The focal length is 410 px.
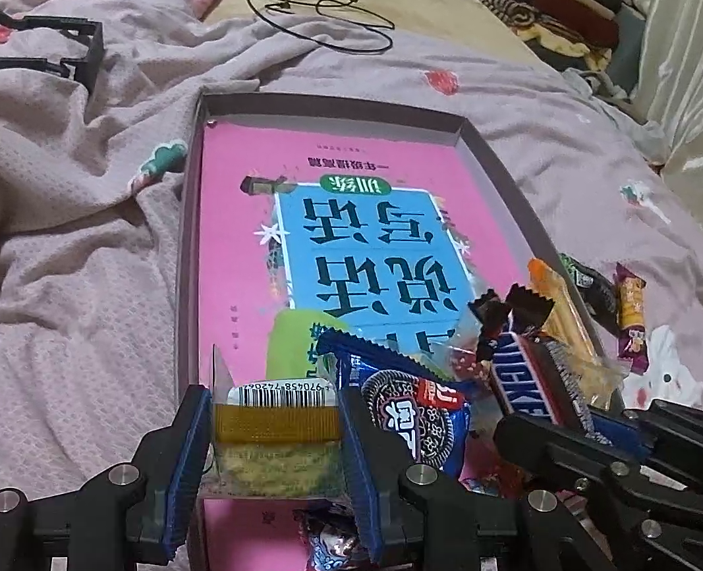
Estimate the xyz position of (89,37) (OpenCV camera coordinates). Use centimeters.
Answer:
(-21.7, -22.4, 25.2)

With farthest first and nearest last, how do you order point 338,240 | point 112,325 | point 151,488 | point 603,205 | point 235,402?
point 603,205 → point 338,240 → point 112,325 → point 235,402 → point 151,488

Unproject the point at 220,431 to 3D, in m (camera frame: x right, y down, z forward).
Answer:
(-0.032, 0.037, 0.094)

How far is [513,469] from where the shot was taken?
0.154m

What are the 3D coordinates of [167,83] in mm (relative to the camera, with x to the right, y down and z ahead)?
(-159, -187, 309)

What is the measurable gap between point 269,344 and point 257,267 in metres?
0.047

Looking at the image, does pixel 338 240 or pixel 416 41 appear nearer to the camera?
pixel 338 240

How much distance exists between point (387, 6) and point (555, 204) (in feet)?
2.191

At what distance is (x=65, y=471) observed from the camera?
0.120 meters

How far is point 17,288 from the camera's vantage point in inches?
6.80

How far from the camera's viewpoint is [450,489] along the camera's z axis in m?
0.075

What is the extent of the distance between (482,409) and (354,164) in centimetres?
19.9

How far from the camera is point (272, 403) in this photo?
0.100 meters

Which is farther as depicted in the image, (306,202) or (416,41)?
(416,41)

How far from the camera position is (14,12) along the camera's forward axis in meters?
0.252

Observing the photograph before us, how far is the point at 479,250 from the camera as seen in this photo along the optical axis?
0.885 ft

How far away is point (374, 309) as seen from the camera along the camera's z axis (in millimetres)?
218

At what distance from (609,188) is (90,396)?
0.521m

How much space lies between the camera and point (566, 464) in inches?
4.24

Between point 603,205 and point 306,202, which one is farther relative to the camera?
point 603,205

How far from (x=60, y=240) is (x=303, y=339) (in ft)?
0.496

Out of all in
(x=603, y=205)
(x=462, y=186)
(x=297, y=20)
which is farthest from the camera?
(x=297, y=20)

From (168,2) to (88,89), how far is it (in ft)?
0.871
